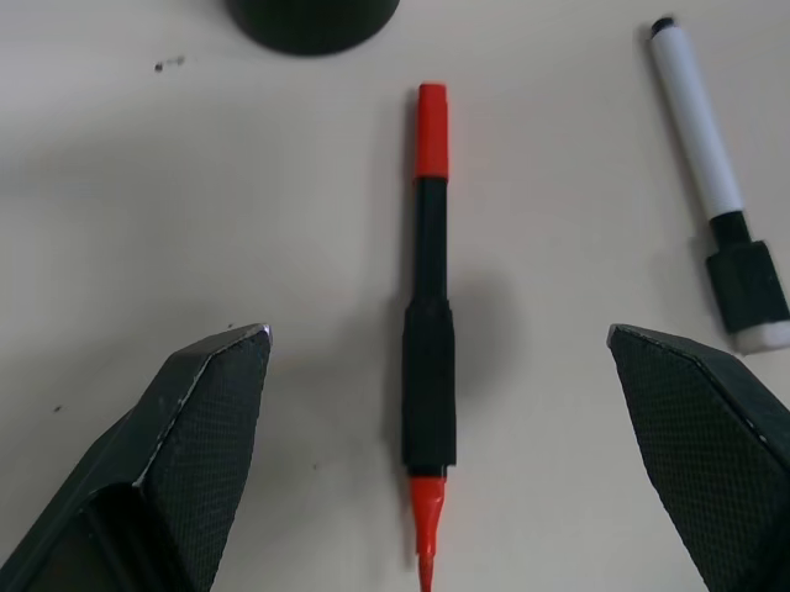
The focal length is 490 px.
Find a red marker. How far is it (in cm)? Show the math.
Pixel: (428, 336)
Opposite edges: (404, 337), (453, 337)
Size in the image = 453 − 404 = 49 px
Physical size ≈ 1.3 cm
Distance = focal length × physical size / size in the image = 490 × 1.3 / 49 = 13.0 cm
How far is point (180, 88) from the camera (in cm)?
14.9
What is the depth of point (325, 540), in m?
0.120
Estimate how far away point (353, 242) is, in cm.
14.2
